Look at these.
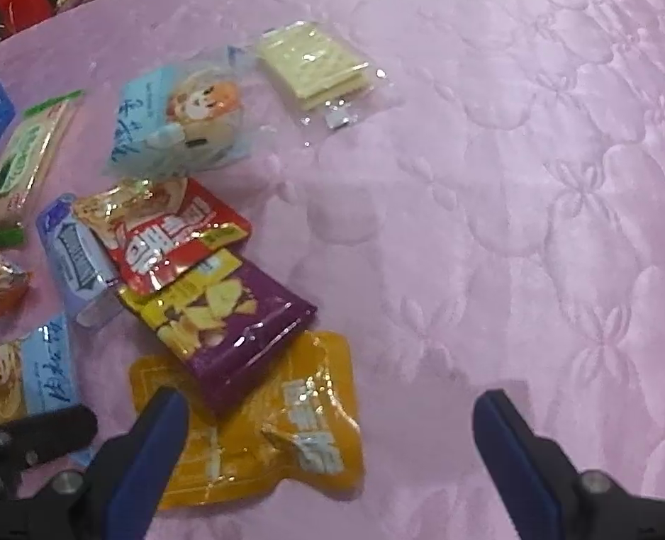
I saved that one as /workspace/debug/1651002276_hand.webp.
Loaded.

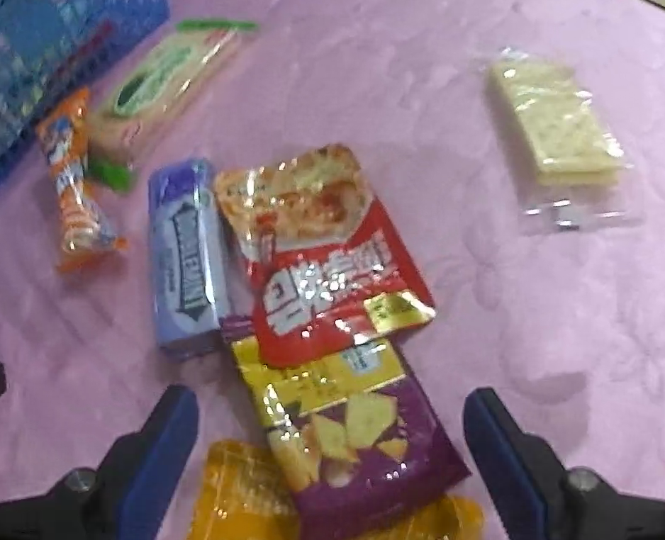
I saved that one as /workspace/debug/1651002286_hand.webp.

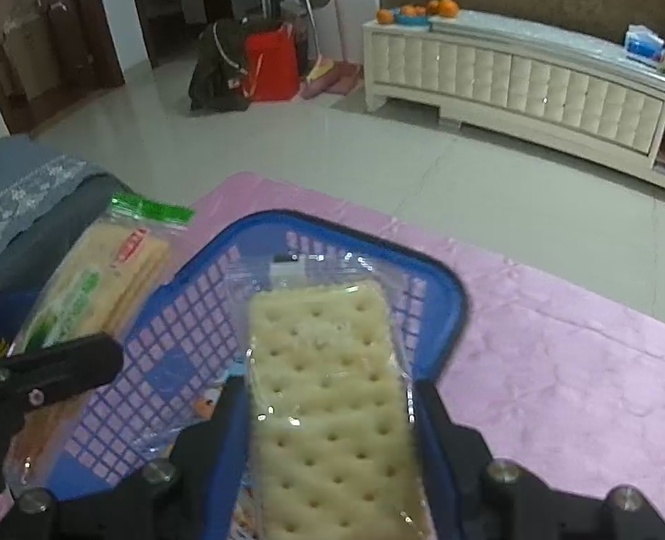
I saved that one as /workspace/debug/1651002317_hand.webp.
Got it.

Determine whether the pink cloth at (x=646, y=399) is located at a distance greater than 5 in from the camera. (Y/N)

Y

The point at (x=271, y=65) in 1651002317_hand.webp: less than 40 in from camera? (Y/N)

N

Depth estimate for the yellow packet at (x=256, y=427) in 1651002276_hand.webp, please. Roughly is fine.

Looking through the camera, the yellow packet at (x=256, y=427) in 1651002276_hand.webp is about 5 in away.

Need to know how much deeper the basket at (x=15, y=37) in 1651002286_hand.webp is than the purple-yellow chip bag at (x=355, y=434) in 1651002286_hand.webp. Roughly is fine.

The additional distance from the camera to the basket at (x=15, y=37) in 1651002286_hand.webp, beyond the purple-yellow chip bag at (x=355, y=434) in 1651002286_hand.webp, is 2 in.

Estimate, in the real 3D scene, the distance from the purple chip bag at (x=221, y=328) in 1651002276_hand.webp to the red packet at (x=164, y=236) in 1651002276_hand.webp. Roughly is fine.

Between the purple chip bag at (x=221, y=328) in 1651002276_hand.webp and the red packet at (x=164, y=236) in 1651002276_hand.webp, the distance is 2 in.

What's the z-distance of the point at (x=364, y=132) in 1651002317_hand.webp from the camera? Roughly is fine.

The distance between the lens and the point at (x=364, y=132) in 1651002317_hand.webp is 61 in.

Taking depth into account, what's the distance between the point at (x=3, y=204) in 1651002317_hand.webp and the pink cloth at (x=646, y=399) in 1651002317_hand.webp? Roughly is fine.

The point at (x=3, y=204) in 1651002317_hand.webp and the pink cloth at (x=646, y=399) in 1651002317_hand.webp sit about 38 in from each other.

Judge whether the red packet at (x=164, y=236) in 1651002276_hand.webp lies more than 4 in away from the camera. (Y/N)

Y

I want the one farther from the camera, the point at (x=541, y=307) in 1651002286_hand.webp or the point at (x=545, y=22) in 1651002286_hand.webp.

Of the point at (x=541, y=307) in 1651002286_hand.webp and the point at (x=545, y=22) in 1651002286_hand.webp, the one sitting further away is the point at (x=545, y=22) in 1651002286_hand.webp.

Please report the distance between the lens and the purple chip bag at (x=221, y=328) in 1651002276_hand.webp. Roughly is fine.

The distance from the camera to the purple chip bag at (x=221, y=328) in 1651002276_hand.webp is 6 in.

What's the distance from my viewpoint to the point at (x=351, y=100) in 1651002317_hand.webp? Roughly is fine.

Looking through the camera, the point at (x=351, y=100) in 1651002317_hand.webp is about 69 in away.

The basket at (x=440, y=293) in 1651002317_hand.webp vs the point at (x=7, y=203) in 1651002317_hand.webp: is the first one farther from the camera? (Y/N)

N

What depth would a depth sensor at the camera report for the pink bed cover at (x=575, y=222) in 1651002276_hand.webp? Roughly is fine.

The camera sees the pink bed cover at (x=575, y=222) in 1651002276_hand.webp at a depth of 7 in.

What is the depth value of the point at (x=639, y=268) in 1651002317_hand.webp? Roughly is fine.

The camera is separated from the point at (x=639, y=268) in 1651002317_hand.webp by 38 in.

